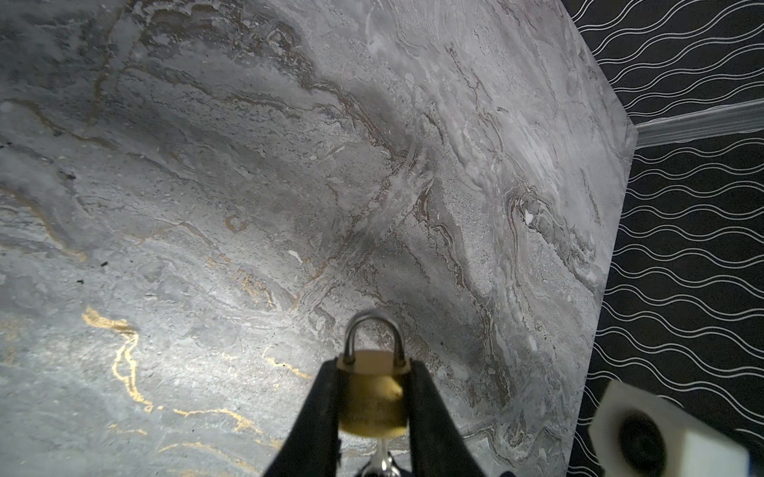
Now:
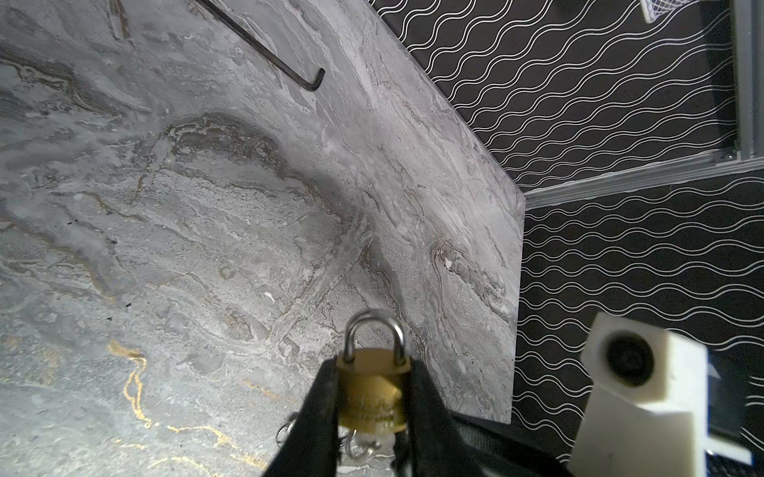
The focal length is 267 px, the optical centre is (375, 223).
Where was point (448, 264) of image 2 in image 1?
[528, 218]
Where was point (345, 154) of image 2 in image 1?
[399, 56]
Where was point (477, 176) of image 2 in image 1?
[578, 98]
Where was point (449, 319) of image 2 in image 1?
[522, 288]
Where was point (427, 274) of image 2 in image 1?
[501, 230]
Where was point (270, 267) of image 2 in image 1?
[295, 217]
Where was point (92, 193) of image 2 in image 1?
[26, 102]
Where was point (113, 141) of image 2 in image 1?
[46, 19]
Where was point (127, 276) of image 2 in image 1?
[97, 226]
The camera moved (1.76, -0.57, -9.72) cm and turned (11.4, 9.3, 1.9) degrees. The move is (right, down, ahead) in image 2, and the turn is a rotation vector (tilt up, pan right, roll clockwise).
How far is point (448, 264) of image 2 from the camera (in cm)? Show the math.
Match in image 1: (528, 218)
Lens distortion: small
Without the rotation = (528, 218) rotated by (-11.4, -9.3, -1.9) degrees = (477, 266)
Shift in x = 477 - 448 = 29 px
Pixels from centre = 477 - 375 = 102 px
Depth = (focal length * move right - pixels from centre * move ahead) / shift = (267 * 1.76 - 102 * (-9.72)) / 29 = (469.92 - (-991.44)) / 29 = 1461.36 / 29 = 50.4 cm
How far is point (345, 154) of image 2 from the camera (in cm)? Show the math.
Match in image 1: (399, 56)
Lens distortion: small, but non-square pixels can throw off triangulation
Estimated depth ≈ 38.6 cm
